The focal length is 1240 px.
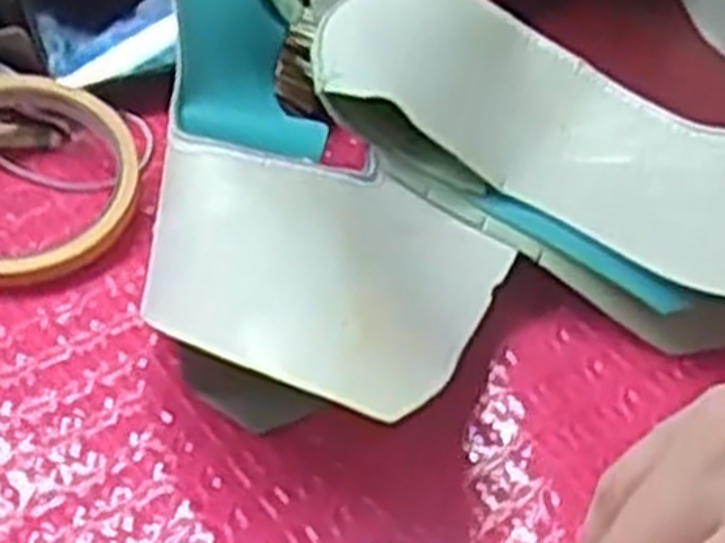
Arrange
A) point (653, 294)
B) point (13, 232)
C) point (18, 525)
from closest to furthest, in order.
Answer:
point (18, 525), point (653, 294), point (13, 232)

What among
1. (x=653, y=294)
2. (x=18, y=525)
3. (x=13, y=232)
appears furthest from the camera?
(x=13, y=232)

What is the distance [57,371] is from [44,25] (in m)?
0.179

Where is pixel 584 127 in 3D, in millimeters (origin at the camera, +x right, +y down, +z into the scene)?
(80, -52, 441)

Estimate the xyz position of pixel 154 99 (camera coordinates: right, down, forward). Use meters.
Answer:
(-0.086, -0.071, 0.506)

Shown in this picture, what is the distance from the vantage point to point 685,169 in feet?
1.382

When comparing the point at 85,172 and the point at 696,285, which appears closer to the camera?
the point at 696,285

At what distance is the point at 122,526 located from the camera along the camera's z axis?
36.9 cm

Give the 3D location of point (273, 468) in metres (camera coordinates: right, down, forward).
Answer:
(-0.027, 0.061, 0.385)

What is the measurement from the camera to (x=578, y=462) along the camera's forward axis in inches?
15.30

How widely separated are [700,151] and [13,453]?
247 mm

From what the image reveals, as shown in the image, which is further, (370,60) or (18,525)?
(370,60)

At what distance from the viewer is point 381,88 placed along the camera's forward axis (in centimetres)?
42.3

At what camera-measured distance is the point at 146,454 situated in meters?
0.386

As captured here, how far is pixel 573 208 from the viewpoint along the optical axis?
0.426 meters

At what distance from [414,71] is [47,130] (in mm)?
157

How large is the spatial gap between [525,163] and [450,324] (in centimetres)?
7.0

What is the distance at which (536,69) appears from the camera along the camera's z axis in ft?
1.493

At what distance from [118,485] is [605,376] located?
0.534 ft

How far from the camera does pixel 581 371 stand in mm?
417

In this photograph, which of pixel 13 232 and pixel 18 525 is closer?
pixel 18 525

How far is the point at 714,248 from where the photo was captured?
401 millimetres

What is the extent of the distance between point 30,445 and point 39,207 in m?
0.114
